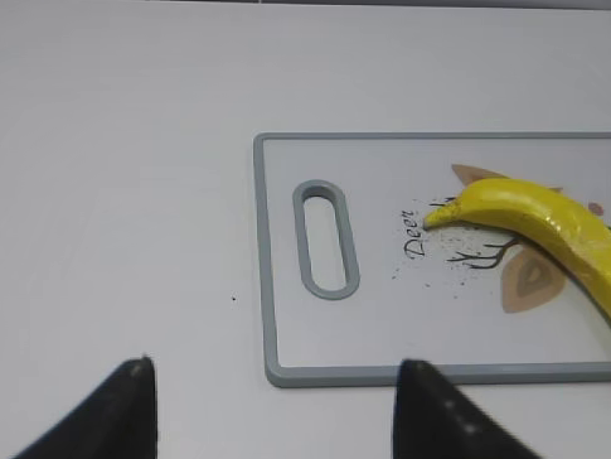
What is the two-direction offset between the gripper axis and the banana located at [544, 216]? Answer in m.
right 0.187, down 0.060
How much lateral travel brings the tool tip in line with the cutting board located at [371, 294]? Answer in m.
right 0.068
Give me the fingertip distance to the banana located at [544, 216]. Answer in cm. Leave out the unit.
36.2
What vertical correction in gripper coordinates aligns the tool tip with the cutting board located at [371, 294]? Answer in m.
down 0.105
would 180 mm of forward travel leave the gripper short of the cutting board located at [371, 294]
Yes
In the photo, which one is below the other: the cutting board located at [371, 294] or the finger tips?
The finger tips
